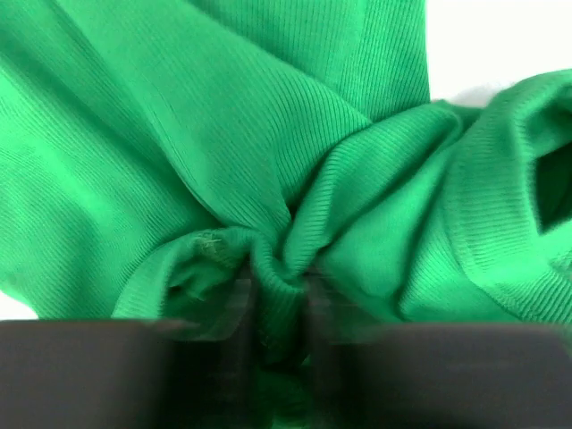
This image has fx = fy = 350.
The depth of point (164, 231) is 0.132 m.
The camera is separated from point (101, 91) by 0.126 m.
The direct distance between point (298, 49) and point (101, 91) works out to 0.073 m.
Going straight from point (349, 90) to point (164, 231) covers 0.086 m.
